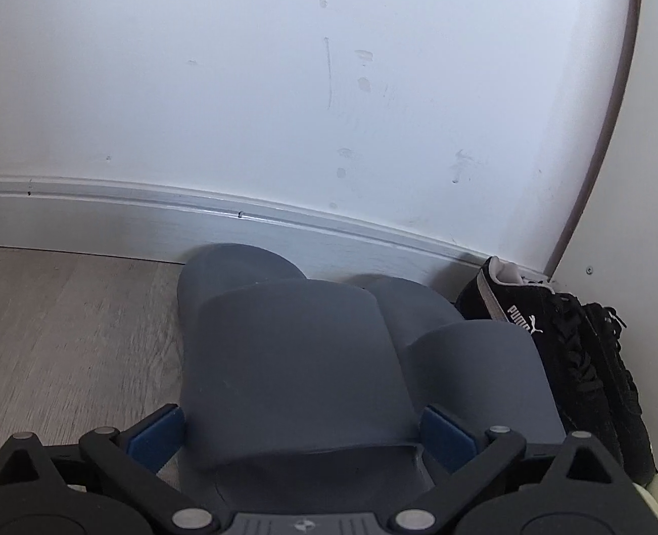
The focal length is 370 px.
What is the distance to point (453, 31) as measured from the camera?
288 mm

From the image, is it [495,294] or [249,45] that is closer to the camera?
[249,45]

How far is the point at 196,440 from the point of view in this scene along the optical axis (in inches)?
4.11

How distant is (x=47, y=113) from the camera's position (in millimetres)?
227

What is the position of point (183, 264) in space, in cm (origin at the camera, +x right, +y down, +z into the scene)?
(-11.8, -0.4, 29.4)

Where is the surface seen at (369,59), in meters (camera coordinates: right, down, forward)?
(0.036, -0.178, 0.286)

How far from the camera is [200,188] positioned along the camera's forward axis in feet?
0.977

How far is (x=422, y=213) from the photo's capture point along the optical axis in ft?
1.212

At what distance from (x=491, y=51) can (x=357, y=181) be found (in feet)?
0.647

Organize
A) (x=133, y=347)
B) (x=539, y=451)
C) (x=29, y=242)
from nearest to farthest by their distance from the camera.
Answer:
1. (x=539, y=451)
2. (x=133, y=347)
3. (x=29, y=242)

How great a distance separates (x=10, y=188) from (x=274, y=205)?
0.237 m

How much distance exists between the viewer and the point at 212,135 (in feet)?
0.924

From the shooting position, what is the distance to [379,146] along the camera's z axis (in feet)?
1.071

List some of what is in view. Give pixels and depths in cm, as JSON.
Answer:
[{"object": "baseboard", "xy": [102, 216], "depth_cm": 27.1}, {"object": "black Puma sneaker", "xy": [572, 337], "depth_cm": 26.6}]

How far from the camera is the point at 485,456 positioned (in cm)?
7.0

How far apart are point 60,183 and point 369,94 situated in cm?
26.7

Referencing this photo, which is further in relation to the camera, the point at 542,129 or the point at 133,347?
the point at 542,129

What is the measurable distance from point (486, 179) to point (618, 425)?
27.2cm
